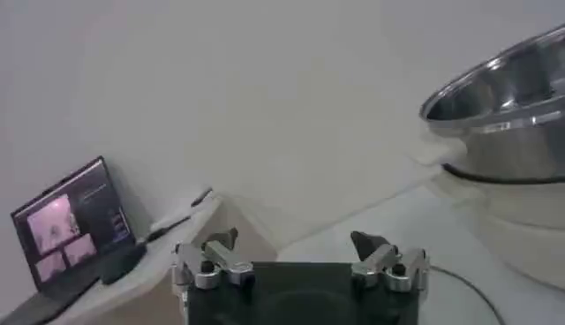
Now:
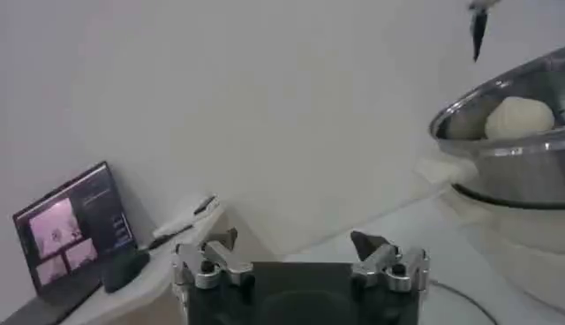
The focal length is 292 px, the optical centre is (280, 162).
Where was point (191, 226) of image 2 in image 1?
[188, 218]
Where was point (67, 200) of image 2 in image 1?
[65, 196]
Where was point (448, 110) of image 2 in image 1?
[440, 93]
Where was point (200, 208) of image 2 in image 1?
[197, 201]
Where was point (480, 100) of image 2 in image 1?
[473, 82]
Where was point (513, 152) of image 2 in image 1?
[502, 127]
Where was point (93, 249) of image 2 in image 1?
[91, 244]
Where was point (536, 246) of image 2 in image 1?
[527, 224]
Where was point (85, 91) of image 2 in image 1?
[78, 86]
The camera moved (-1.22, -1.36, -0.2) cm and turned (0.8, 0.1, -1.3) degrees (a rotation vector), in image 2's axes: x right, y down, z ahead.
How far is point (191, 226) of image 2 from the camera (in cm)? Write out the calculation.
Same point in image 1: (188, 218)
Lens distortion: small
Corrected for the turn = (188, 218) rotated by (-0.8, -0.1, 1.3) degrees = (186, 220)
Shift in y = 220 - 226 = -6 px, too small to triangulate
Depth by eye ≈ 67.4 cm
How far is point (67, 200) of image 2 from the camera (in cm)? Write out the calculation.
Same point in image 1: (65, 196)
Lens distortion: small
Corrected for the turn = (65, 196) rotated by (-0.8, -0.1, 1.3) degrees = (63, 195)
Shift in y = 195 - 200 = -5 px, too small to triangulate
Depth by eye ≈ 81.9 cm
